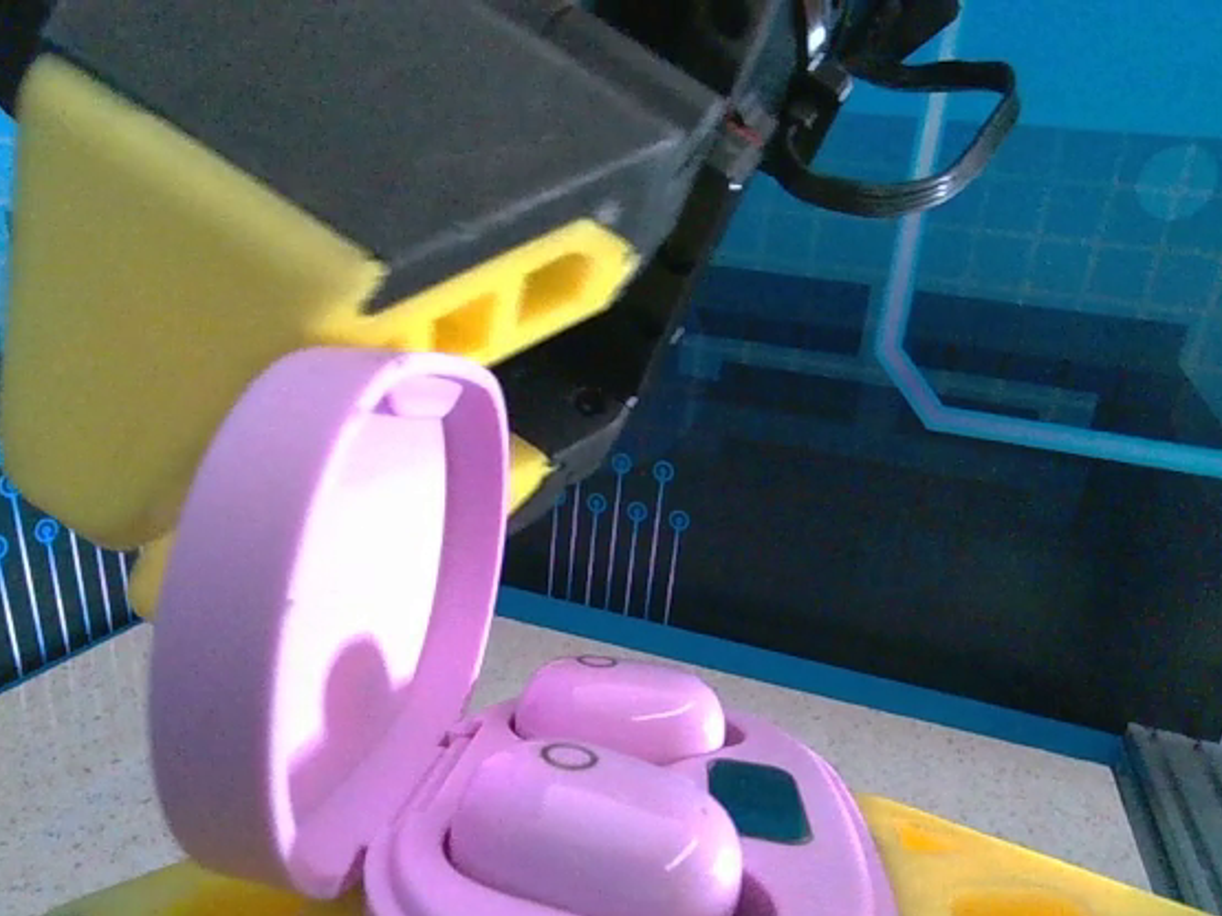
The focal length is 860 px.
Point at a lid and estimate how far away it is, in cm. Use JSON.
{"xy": [329, 589], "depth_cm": 7.5}
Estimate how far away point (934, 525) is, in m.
0.641
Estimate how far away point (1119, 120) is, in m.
0.528
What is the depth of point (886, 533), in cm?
65.5
